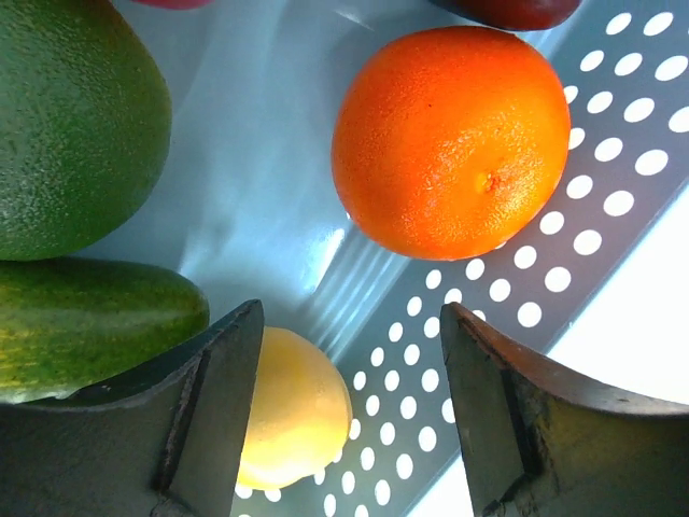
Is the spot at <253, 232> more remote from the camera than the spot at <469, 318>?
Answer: Yep
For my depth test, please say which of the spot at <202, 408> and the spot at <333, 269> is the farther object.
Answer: The spot at <333, 269>
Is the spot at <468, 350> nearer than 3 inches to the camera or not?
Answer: Nope
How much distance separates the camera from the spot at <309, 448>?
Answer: 5.8 inches
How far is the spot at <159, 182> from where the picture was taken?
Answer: 5.9 inches
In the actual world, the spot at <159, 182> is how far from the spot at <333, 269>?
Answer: 3.1 inches
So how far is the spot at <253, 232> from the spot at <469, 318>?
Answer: 3.6 inches
